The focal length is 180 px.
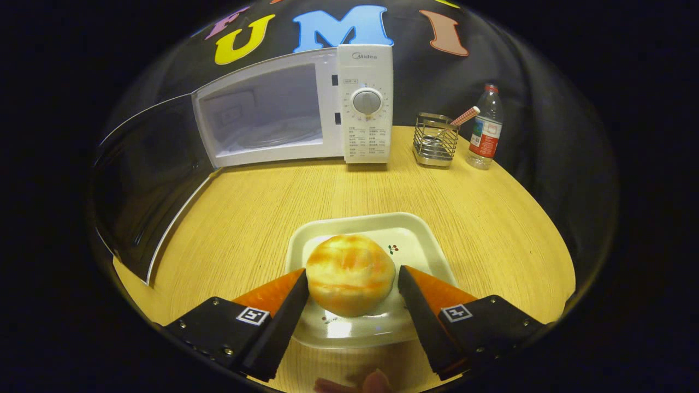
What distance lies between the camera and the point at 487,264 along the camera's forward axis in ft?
0.48

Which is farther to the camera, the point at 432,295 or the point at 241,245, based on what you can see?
the point at 241,245

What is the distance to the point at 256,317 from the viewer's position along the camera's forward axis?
6.0cm

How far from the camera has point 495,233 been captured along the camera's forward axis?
17.8 centimetres

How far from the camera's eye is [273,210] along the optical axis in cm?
23.9

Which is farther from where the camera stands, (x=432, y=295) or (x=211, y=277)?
(x=211, y=277)

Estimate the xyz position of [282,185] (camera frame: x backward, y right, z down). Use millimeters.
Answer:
(-290, -124, -36)

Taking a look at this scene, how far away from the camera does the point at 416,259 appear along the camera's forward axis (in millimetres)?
169

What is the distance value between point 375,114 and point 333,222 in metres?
0.18

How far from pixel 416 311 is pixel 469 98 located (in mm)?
673

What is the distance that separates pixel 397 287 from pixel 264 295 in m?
0.11

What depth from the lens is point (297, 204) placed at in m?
0.25

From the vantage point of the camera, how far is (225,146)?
30.9 cm

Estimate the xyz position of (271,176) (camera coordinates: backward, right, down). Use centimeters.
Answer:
(-31.6, -15.8, -5.9)

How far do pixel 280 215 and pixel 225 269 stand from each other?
0.11 meters

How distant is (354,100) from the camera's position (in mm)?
208

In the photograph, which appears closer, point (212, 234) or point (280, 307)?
point (280, 307)
